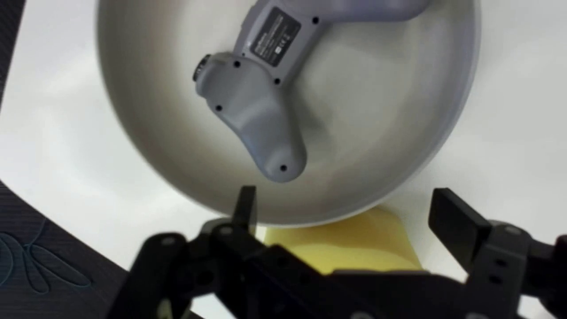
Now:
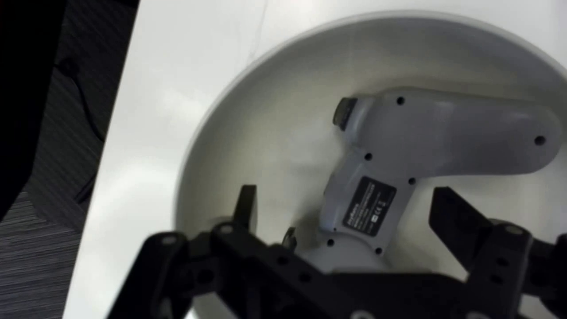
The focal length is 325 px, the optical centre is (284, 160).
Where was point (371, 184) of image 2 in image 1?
[280, 16]
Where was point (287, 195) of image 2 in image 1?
[213, 27]
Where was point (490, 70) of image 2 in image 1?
out of view
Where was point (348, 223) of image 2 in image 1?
[255, 50]
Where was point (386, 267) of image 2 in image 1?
[281, 97]
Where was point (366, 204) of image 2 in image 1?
[273, 35]
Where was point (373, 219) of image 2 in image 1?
[276, 51]
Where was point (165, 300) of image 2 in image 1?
on the gripper
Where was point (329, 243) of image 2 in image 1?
[236, 64]
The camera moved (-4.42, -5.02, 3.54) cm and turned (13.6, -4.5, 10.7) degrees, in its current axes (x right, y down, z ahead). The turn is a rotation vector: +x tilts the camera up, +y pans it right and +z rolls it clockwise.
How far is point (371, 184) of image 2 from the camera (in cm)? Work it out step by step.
Same point in image 1: (280, 16)
Lens distortion: small
With the camera's turn undone = (280, 16) rotated by (-13.6, 4.5, -10.7) degrees = (287, 101)
Shift in x = 287 - 371 = -84 px
Pixels from centre = 287 - 284 = 3 px
Depth = (focal length * move right - pixels from centre * move ahead) / shift = (325 * (-4.42) - 3 * 3.54) / (-84) = (-1436.5 - 10.62) / (-84) = -1447.12 / (-84) = 17.2 cm
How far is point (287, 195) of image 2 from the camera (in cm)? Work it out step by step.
Same point in image 1: (213, 27)
Lens distortion: small
With the camera's turn undone = (213, 27) rotated by (-13.6, 4.5, -10.7) degrees = (228, 123)
Shift in y = 123 - 195 = -72 px
Pixels from centre = 123 - 160 = -37 px
Depth = (focal length * move down - pixels from centre * move ahead) / shift = (325 * (-5.02) - (-37) * 3.54) / (-72) = (-1631.5 - (-130.98)) / (-72) = -1500.52 / (-72) = 20.8 cm
